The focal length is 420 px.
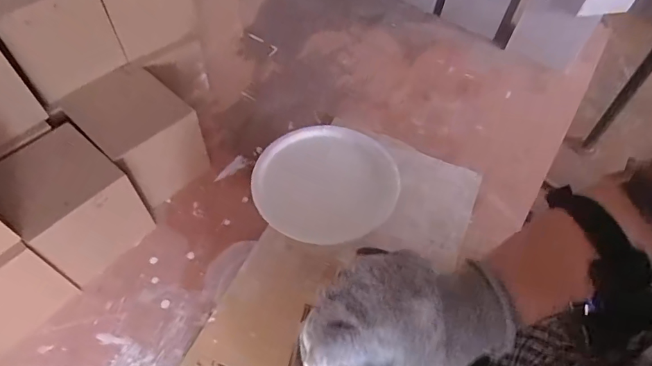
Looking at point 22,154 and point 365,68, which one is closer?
point 22,154

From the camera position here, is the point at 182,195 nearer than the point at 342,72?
Yes

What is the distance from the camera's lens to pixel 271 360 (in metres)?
0.45

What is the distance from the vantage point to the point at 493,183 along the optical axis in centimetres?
58.2

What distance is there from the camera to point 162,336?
456 millimetres

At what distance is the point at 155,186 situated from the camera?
0.51 meters

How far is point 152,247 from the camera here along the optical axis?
516 millimetres

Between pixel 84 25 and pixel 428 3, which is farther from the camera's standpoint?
pixel 428 3

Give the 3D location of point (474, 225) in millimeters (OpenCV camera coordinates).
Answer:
(193, 56, 552)

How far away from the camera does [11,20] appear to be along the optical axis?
42.8cm

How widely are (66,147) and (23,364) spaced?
0.23 metres

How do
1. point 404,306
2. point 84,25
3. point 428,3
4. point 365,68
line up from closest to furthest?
point 404,306, point 84,25, point 365,68, point 428,3

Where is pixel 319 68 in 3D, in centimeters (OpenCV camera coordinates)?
(-1.1, -18.9, 69.9)

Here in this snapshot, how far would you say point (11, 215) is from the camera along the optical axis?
15.99 inches

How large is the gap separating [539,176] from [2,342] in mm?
676

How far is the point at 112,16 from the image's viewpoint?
49.7cm

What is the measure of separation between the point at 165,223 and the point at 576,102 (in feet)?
2.16

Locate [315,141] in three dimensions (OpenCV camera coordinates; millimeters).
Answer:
(-13, -54, 552)

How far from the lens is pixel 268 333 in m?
0.46

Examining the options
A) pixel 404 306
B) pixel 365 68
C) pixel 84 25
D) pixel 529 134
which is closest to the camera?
pixel 404 306

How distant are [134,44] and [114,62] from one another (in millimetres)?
33

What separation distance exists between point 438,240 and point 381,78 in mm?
297

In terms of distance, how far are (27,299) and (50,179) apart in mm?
129
